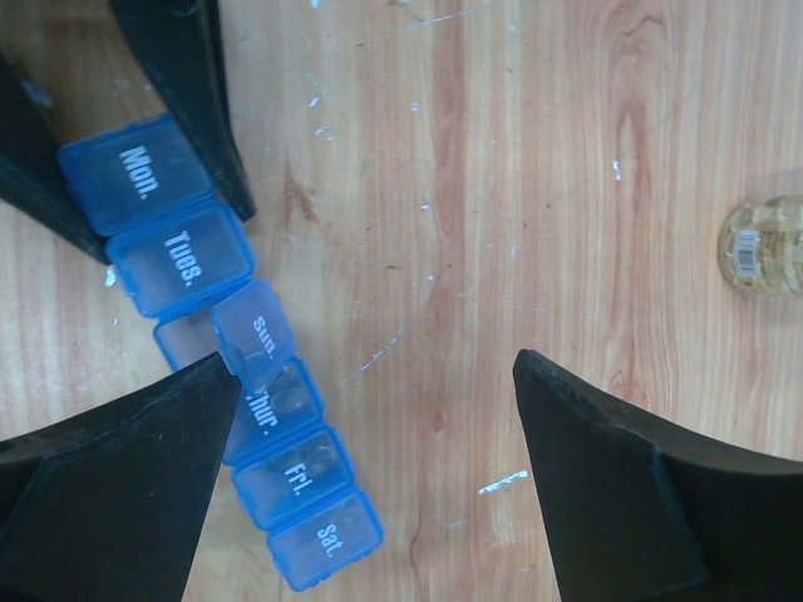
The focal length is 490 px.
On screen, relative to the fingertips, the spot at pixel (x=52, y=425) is lower.
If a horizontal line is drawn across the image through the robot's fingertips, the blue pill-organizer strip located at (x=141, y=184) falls above it.
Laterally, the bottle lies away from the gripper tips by 18.1 cm to the right.
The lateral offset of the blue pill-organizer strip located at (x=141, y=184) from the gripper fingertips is 7.1 cm to the left.
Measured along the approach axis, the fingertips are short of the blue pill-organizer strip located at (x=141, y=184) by 3.9 cm.
